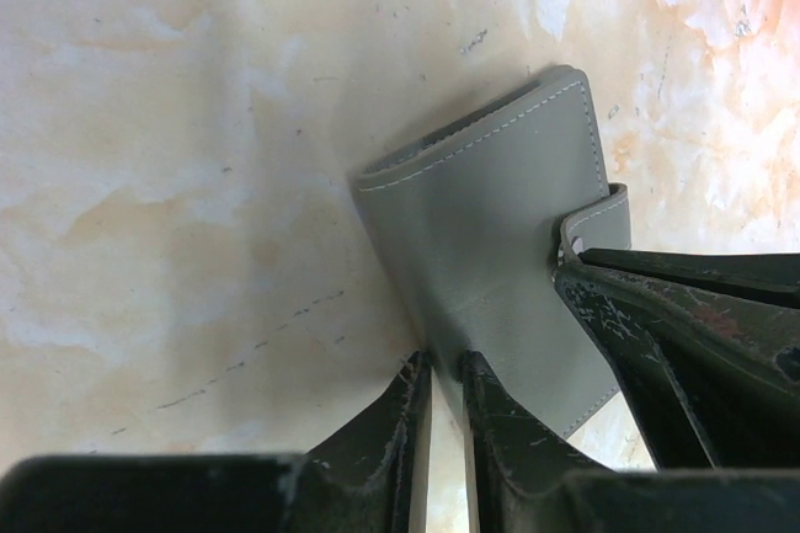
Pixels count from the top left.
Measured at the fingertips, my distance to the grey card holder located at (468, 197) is 4.6 cm.
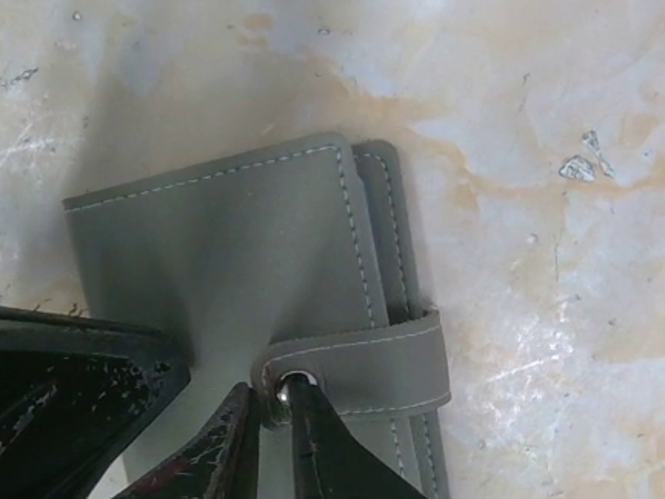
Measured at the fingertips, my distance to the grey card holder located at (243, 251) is 3.4 cm.
